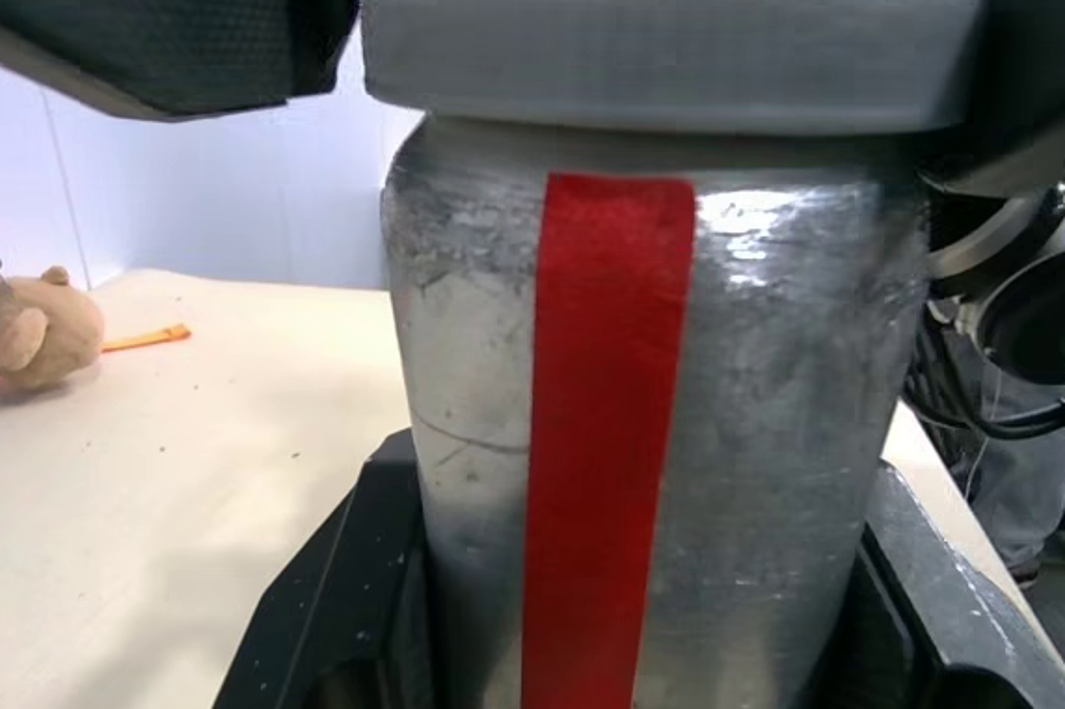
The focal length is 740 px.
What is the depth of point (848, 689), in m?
0.067
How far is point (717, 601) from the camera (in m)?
0.060
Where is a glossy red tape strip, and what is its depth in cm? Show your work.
Position in the image: (594, 503)
Endpoints: (527, 504), (655, 515)
Apparent size = √((655 − 527)² + (515 − 504)²) = 128 px
Actual size ≈ 1.0 cm
Depth = focal length × actual size / apparent size = 740 × 1.0 / 128 = 5.8 cm
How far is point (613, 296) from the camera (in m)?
0.054
